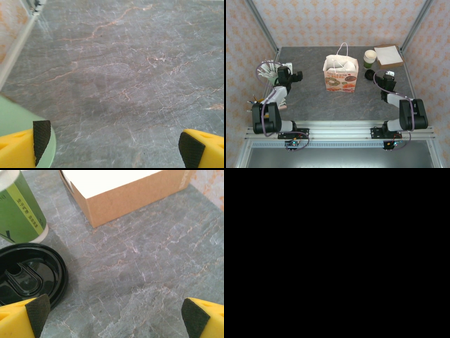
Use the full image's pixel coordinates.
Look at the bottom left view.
Give the sideways, vertical and forward/back distances from the fingertips to the cardboard box at pixel (133, 187).
A: right by 1 in, down by 3 in, forward by 6 in
B: right by 1 in, up by 3 in, forward by 6 in
C: left by 1 in, down by 3 in, forward by 6 in
D: left by 1 in, up by 3 in, forward by 6 in
Answer: B: right by 1 in, up by 3 in, forward by 6 in
